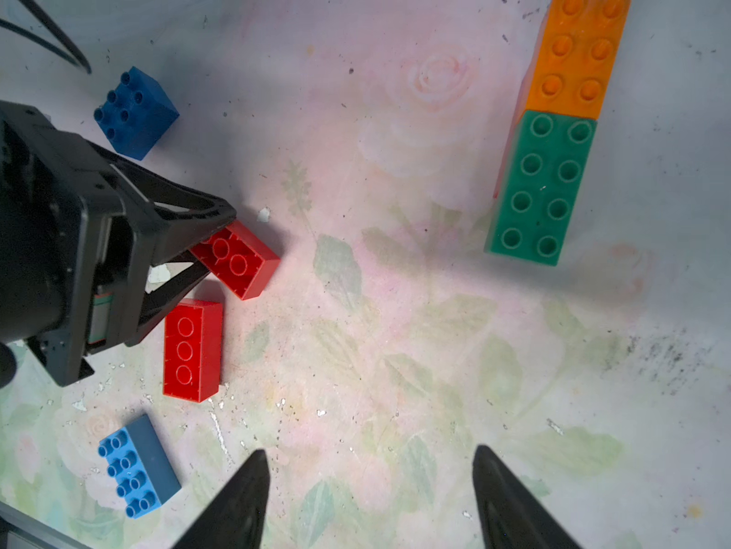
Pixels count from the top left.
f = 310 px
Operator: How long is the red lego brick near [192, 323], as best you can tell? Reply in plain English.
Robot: The true length of the red lego brick near [192, 323], not its pixel size, is 6.7 cm.
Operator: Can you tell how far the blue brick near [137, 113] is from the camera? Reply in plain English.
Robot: The blue brick near [137, 113] lies at roughly 21.5 cm from the camera.
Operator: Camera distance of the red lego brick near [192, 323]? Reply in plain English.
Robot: In this image, the depth of the red lego brick near [192, 323] is roughly 21.5 cm.
